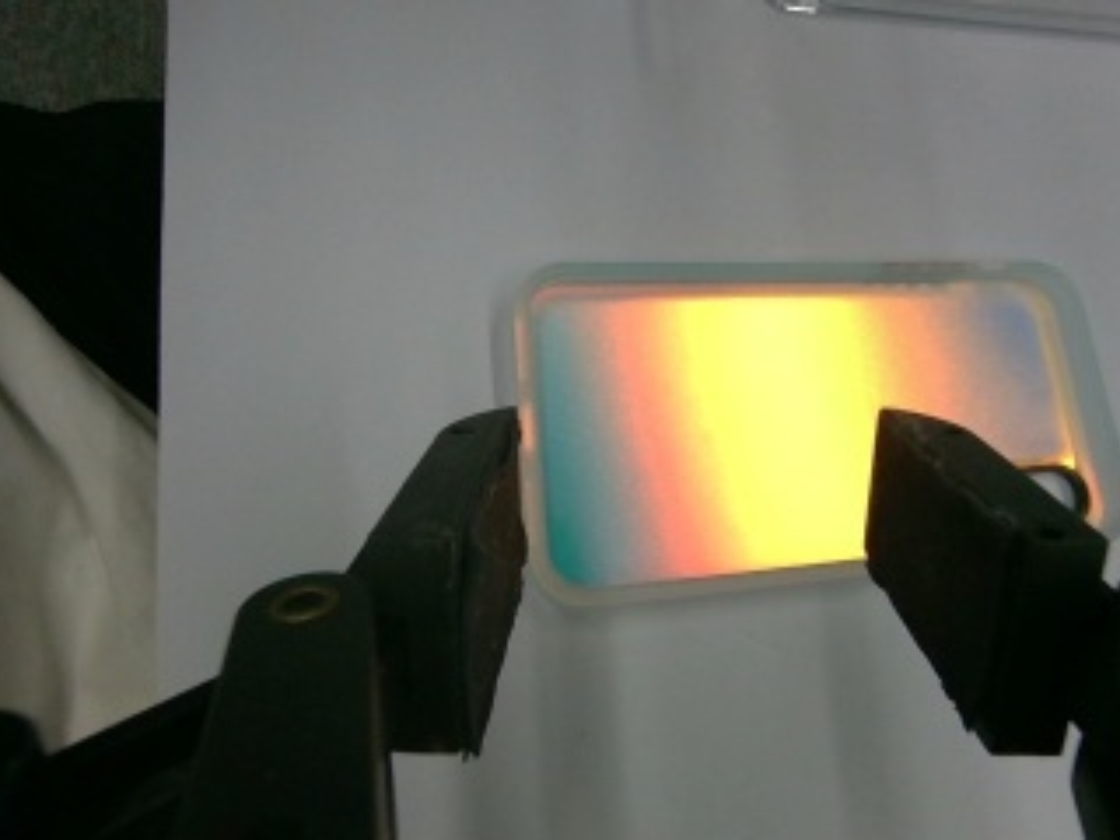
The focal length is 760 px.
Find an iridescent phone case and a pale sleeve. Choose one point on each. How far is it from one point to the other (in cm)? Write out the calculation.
Iridescent phone case: at (785, 421), depth ≈ 18.0 cm
Pale sleeve: at (1, 526), depth ≈ 20.0 cm
Gap across the image ≈ 20.5 cm
Depth gap = 20.0 - 18.0 = 2.0 cm
Straight-line distance = sqrt(gap across the image^2 + depth gap^2) = sqrt(20.5^2 + 2.0^2) = 20.6 cm
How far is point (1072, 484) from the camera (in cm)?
19.2
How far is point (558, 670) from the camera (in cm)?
15.7
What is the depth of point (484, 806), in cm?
14.8
